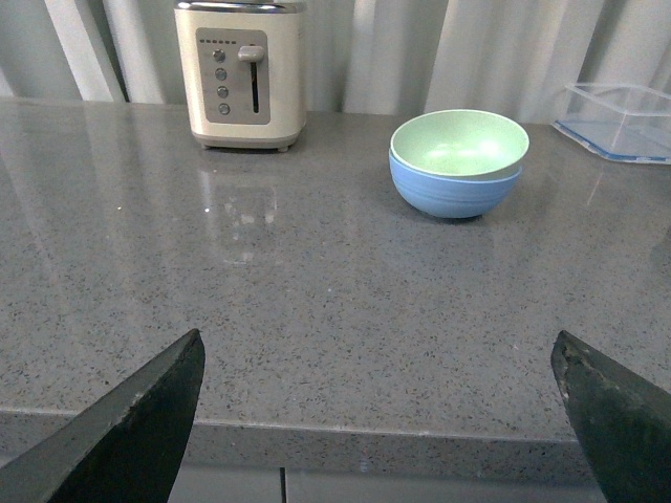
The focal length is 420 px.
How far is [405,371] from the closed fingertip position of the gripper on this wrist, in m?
0.166

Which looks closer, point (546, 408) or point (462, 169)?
point (546, 408)

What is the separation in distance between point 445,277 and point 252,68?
348 millimetres

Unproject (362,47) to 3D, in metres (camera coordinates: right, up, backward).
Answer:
(0.047, 0.366, -0.724)

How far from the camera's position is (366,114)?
800 mm

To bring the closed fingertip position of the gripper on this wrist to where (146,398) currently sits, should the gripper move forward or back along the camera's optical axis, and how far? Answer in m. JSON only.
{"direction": "back", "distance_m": 0.028}

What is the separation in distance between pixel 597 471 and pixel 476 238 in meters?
0.332

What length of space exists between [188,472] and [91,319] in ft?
0.415

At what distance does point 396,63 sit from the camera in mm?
740

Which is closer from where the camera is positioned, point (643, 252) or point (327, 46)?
point (643, 252)

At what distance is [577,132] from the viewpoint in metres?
0.695

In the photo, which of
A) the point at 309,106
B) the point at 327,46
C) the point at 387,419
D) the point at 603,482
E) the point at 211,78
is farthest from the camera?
the point at 309,106

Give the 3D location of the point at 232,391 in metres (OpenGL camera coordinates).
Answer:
(-0.060, -0.077, -0.241)

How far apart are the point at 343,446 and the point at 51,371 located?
17.8cm

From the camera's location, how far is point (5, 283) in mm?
318

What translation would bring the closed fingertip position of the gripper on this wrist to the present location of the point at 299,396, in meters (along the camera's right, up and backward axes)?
(-0.030, -0.058, -0.137)

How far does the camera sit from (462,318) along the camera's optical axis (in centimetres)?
30.2

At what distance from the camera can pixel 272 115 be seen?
535mm

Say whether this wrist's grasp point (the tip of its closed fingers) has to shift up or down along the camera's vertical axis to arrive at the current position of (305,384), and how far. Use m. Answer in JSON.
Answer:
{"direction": "down", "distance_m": 0.053}

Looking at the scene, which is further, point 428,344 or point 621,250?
point 621,250

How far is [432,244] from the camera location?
0.388 metres

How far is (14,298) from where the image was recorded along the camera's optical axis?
0.304 meters

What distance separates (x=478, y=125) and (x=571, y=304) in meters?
0.227

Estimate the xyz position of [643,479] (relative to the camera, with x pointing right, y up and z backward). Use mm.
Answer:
(55, -40, -75)

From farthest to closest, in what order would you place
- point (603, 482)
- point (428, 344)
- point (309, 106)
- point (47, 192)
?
point (309, 106) → point (47, 192) → point (428, 344) → point (603, 482)

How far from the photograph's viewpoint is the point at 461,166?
1.550ft

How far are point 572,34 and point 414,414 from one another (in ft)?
2.462
